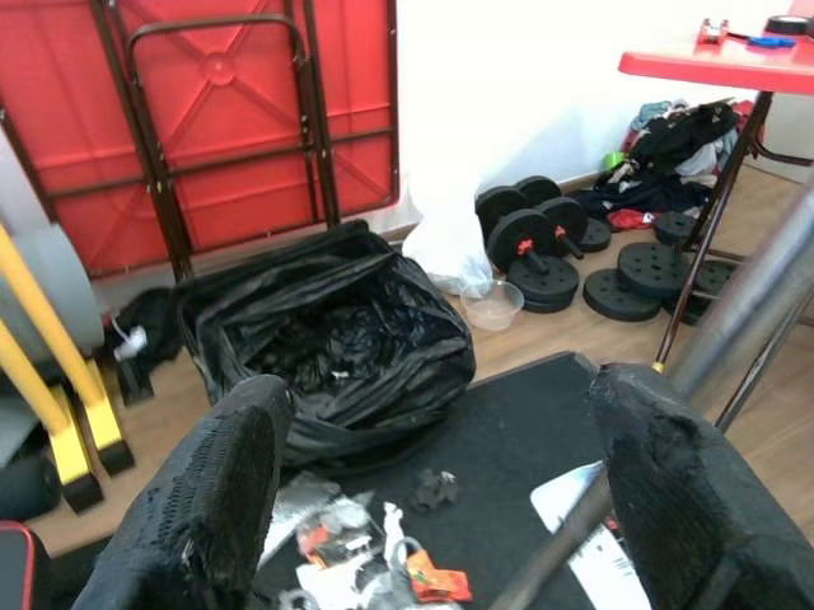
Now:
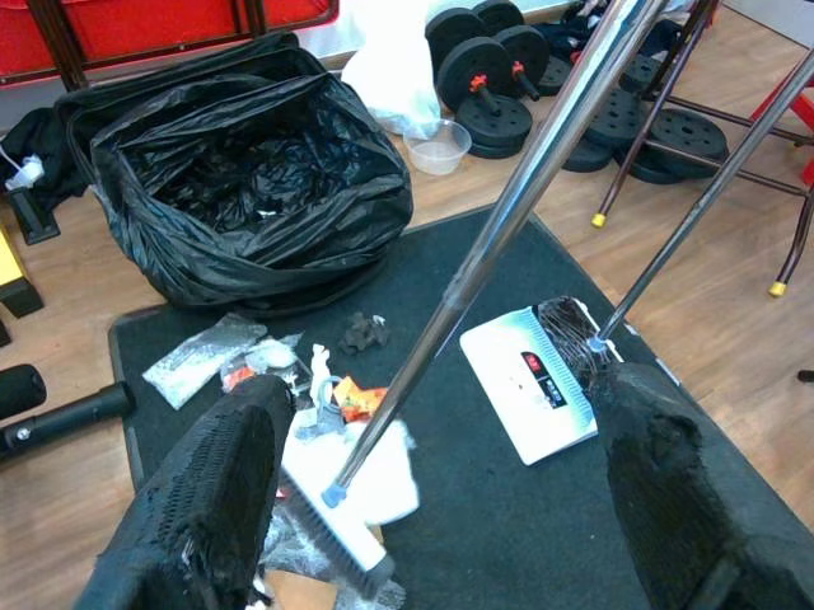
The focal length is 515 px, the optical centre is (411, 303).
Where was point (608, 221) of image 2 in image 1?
[668, 368]
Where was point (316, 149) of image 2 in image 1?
[382, 314]
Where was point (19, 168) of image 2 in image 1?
[126, 338]
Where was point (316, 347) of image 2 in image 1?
[387, 506]
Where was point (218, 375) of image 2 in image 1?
[294, 537]
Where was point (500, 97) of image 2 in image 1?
[546, 257]
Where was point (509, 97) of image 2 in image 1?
[555, 257]
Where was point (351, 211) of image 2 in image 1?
[420, 372]
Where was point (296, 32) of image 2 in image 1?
[365, 216]
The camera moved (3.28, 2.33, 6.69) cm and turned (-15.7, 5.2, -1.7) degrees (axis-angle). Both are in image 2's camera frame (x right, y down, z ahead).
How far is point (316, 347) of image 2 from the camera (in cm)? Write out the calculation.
Same point in image 1: (387, 506)
Lens distortion: small
With the camera's turn undone = (387, 506) rotated by (15.7, -5.2, 1.7) degrees = (339, 355)
Shift in x = 339 − 316 = 23 px
Pixels from centre = 339 − 411 = -72 px
Depth = (focal length × move right − pixels from centre × move ahead) ÷ shift = (515 × 3.28 − (-72) × 6.69) ÷ 23 = (1689.2 − (-481.68)) ÷ 23 = 2170.88 ÷ 23 = 94.4 cm
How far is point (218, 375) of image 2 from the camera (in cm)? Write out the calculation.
Same point in image 1: (294, 537)
Lens distortion: small
With the camera's turn undone = (294, 537) rotated by (15.7, -5.2, 1.7) degrees = (250, 382)
Shift in x = 250 − 218 = 32 px
Pixels from centre = 250 − 411 = -161 px
Depth = (focal length × move right − pixels from centre × move ahead) ÷ shift = (515 × 3.28 − (-161) × 6.69) ÷ 32 = (1689.2 − (-1077.09)) ÷ 32 = 2766.29 ÷ 32 = 86.4 cm
